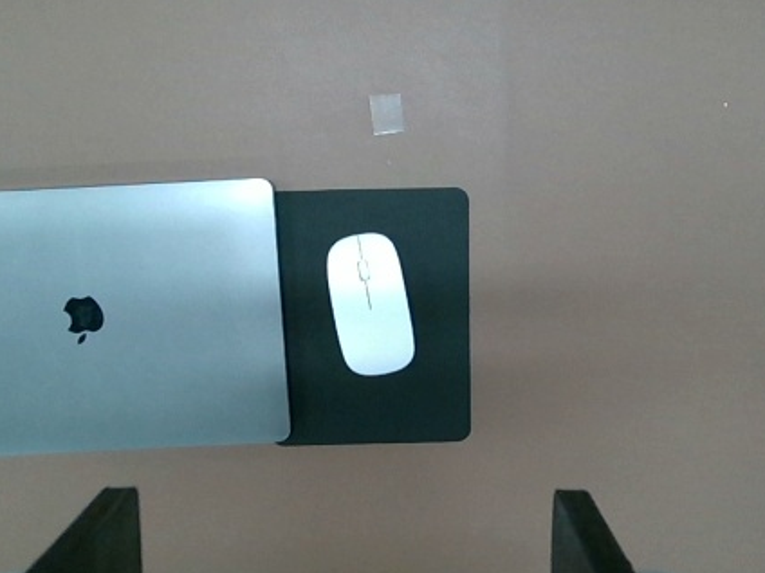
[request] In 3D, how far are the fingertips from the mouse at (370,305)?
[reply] around 370 millimeters
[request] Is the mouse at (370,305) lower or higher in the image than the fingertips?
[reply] higher
